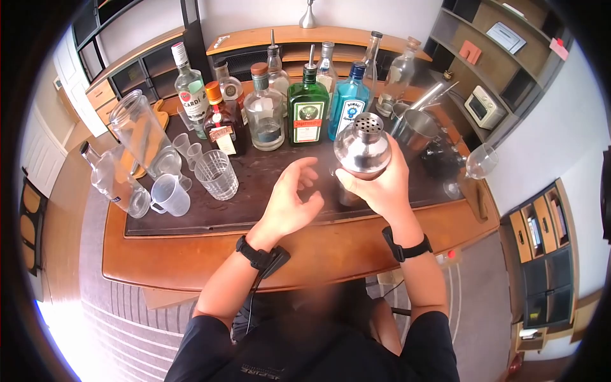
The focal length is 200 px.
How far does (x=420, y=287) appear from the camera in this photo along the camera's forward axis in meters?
0.28

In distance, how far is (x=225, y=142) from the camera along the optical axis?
450mm

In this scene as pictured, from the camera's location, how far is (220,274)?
0.922 ft

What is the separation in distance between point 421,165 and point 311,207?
0.45 m

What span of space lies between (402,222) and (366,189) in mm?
81

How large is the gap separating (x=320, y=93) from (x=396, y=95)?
1.010 feet

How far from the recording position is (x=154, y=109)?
0.53 m

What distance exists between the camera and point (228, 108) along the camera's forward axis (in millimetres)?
381

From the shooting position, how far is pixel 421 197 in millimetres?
539

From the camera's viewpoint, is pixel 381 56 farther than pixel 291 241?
Yes

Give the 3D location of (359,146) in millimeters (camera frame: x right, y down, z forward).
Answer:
(55, -62, 252)

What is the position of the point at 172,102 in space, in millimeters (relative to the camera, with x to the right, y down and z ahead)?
(-604, -379, 578)

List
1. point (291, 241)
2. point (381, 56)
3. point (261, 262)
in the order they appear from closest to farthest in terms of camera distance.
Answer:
point (261, 262) < point (291, 241) < point (381, 56)

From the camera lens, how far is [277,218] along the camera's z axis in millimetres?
289

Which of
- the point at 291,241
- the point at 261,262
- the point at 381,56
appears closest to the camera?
the point at 261,262

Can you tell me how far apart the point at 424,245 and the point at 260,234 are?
274 mm

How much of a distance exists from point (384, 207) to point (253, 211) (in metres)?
0.28

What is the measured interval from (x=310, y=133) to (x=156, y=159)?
0.44 m

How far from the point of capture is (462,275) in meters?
1.06

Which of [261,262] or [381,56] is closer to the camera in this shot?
[261,262]

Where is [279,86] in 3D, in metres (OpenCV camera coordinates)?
(-0.115, -0.323, 0.517)

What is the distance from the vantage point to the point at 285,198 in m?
0.29
